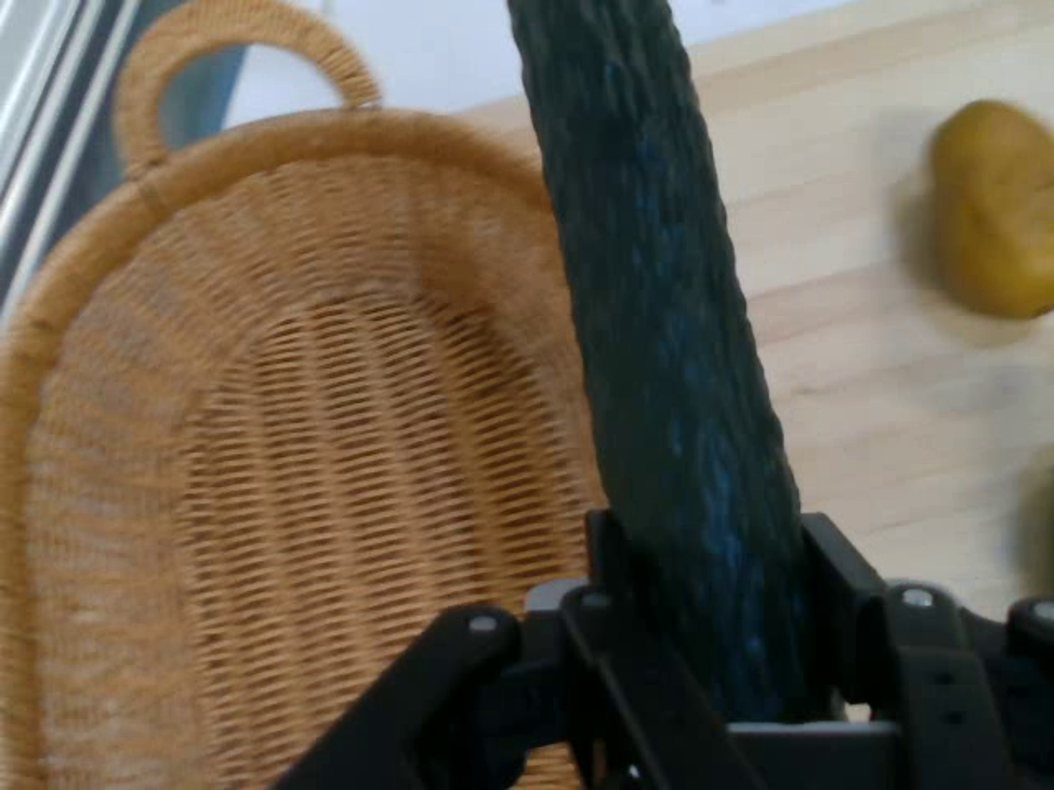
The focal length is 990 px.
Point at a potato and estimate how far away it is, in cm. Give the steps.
Position in the image: (995, 208)
Opposite edges: (992, 101), (992, 313)
Size in the image = 313 − 101 = 212 px
Actual size ≈ 8.5 cm
Distance from the camera = focal length × actual size ÷ size in the image = 990 × 8.5 ÷ 212 = 39.7 cm
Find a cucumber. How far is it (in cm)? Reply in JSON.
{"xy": [666, 346], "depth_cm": 16.4}
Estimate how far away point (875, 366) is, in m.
0.423
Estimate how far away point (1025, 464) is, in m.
0.399
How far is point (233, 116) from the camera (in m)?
0.517
